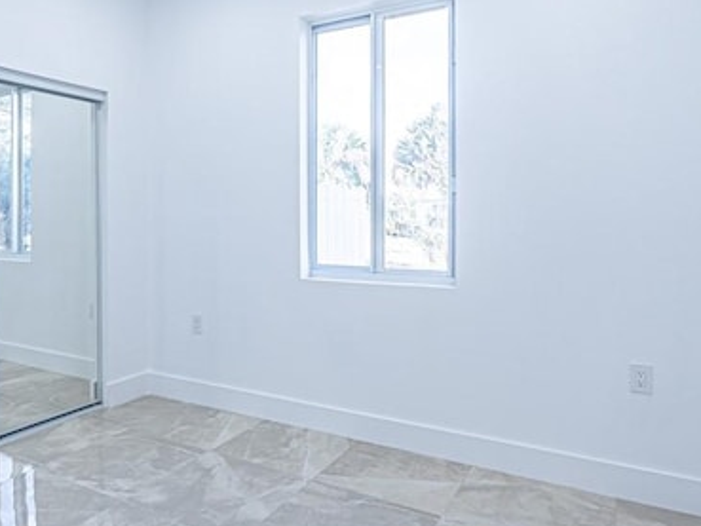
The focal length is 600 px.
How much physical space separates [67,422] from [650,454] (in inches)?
120

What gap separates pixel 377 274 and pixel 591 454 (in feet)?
4.38

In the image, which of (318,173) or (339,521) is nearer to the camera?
(339,521)

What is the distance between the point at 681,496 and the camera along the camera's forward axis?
2.75 metres

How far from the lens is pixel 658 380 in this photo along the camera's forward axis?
2780mm

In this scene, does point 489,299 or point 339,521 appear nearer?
point 339,521

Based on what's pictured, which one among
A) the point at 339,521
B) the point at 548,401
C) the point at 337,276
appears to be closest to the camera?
the point at 339,521

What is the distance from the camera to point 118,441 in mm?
3255

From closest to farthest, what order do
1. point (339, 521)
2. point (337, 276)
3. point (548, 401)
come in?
point (339, 521)
point (548, 401)
point (337, 276)

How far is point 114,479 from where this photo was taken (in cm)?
279

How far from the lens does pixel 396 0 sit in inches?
129

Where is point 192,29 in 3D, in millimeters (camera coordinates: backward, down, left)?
(-3764, -1526, 1030)

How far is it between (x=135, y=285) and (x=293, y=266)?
1190 mm

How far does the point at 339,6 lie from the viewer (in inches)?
132

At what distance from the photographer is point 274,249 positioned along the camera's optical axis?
3.60 metres

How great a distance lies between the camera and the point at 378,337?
11.0 feet

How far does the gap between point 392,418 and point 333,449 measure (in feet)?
1.16

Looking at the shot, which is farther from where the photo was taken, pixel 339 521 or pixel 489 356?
pixel 489 356

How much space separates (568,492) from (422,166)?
67.0 inches

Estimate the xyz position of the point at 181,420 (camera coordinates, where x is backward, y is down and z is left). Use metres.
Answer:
(-3.61, 0.95, 1.03)

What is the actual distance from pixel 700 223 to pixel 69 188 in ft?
10.8

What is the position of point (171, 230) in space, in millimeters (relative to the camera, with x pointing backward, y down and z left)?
(-3934, -219, 1205)

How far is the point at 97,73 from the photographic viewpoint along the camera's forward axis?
11.7 feet
